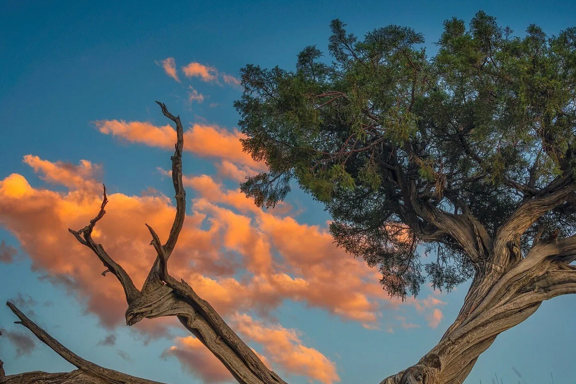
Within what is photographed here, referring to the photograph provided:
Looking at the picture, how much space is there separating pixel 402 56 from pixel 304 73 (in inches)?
94.6

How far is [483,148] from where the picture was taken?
48.0 ft

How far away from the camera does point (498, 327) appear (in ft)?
43.6

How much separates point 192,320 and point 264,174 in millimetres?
5742

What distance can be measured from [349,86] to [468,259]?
751 cm

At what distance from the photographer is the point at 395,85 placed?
13.4m

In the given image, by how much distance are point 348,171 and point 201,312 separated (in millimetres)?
6523

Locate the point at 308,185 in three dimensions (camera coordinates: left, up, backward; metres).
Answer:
(-0.47, 0.15, -13.97)

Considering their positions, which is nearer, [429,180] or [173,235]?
[173,235]

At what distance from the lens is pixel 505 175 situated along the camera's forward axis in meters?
15.6

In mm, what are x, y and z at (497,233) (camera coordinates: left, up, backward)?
(-5148, -1017, -14928)

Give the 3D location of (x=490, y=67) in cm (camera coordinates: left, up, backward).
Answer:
(-467, 287, -1416)

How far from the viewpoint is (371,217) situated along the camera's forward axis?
18152 mm

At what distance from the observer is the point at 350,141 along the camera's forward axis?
15723mm

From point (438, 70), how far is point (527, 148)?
9.27 ft

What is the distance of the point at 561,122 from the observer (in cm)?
1431

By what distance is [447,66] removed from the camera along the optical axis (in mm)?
13997

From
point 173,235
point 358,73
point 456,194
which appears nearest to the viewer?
point 173,235

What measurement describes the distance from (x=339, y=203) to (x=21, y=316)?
992cm

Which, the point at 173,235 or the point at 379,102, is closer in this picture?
the point at 173,235

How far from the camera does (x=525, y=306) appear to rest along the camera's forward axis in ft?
45.0

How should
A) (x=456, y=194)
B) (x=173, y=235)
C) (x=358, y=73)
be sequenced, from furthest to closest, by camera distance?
(x=456, y=194) → (x=358, y=73) → (x=173, y=235)
